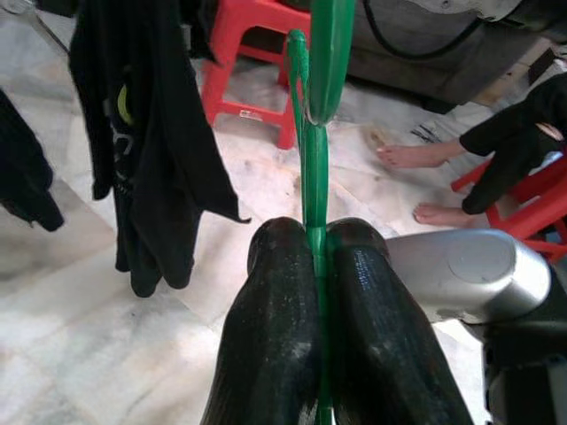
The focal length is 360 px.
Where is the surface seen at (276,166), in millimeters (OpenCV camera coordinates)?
(-37, -160, 1193)

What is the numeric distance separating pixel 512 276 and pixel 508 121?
951mm

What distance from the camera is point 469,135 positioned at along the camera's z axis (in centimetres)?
113.4

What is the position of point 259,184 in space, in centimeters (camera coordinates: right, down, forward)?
(-9.0, -9.6, 112.7)

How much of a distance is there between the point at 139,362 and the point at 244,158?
664mm

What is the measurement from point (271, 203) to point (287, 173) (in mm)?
141

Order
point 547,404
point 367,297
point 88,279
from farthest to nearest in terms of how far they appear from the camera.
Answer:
point 88,279
point 547,404
point 367,297

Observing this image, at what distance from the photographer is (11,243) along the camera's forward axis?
808mm

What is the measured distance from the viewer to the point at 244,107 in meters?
1.091

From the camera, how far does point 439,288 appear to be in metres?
0.288

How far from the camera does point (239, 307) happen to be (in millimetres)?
69

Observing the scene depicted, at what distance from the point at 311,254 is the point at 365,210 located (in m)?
1.158

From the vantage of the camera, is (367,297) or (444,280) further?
(444,280)

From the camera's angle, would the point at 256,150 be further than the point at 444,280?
Yes

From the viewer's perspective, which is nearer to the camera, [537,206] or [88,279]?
[88,279]

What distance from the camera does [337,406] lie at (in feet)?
0.218

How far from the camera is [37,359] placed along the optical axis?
0.701m

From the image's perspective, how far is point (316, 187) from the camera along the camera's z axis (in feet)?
0.288

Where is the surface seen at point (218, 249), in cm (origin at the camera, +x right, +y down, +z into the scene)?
(-18.5, 9.1, 95.3)

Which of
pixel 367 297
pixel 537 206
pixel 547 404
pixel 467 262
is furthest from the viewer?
pixel 537 206

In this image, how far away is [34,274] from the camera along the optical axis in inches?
30.97

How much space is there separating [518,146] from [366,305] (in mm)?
1179

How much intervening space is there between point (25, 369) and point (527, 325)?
832 mm
